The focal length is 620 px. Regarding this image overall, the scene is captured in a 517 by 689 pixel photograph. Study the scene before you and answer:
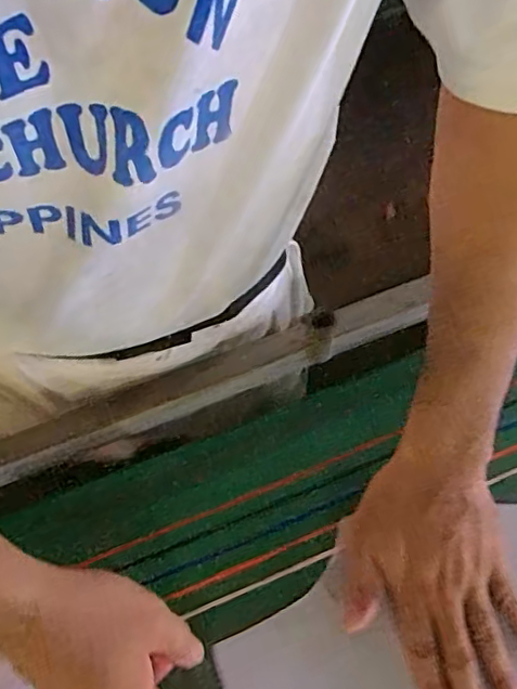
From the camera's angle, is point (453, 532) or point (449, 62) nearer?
point (449, 62)

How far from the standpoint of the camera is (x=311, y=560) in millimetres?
447

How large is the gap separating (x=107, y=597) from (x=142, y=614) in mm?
22

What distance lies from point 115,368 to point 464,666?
0.325 m

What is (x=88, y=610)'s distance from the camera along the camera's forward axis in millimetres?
341

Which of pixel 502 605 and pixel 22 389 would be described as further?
pixel 22 389

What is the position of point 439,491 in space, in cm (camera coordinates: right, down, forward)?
(12.0, 9.8, 39.7)

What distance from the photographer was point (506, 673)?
39.4 centimetres

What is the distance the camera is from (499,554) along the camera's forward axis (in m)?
0.414

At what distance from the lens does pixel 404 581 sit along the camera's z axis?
410mm

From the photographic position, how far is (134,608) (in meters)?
0.353

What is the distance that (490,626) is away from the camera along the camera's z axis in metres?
0.403

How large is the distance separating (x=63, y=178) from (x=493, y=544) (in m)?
0.352

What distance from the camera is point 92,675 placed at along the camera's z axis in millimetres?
329

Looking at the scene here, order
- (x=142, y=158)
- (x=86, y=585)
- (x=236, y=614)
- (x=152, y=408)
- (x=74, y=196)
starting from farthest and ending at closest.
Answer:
(x=152, y=408) → (x=236, y=614) → (x=86, y=585) → (x=74, y=196) → (x=142, y=158)

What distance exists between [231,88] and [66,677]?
0.981 ft

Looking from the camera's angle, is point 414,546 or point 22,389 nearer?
point 414,546

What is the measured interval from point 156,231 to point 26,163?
0.234ft

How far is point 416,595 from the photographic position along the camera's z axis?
1.340ft

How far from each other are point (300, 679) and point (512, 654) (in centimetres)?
14.5

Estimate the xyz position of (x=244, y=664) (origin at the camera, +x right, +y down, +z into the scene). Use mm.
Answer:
(-9, 222, 423)

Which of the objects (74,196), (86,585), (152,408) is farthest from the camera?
(152,408)

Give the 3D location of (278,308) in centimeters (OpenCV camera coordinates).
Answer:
(1.8, -3.1, 54.3)
